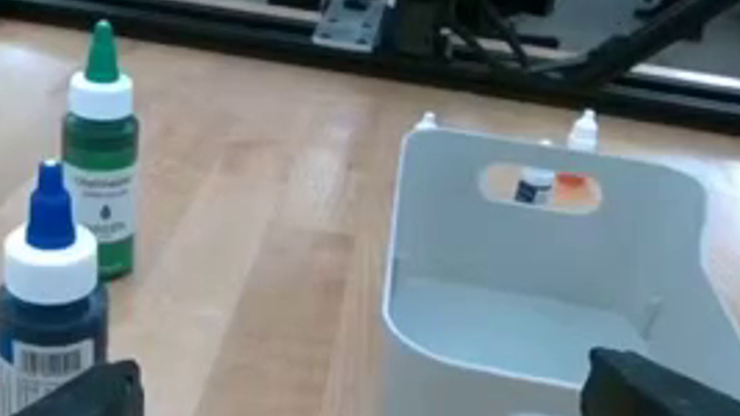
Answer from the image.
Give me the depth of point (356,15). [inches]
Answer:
31.4
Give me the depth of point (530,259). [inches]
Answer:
17.7
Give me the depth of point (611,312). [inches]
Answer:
17.9
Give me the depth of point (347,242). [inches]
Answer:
19.2
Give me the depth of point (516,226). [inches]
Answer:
17.5
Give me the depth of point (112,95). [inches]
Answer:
14.9
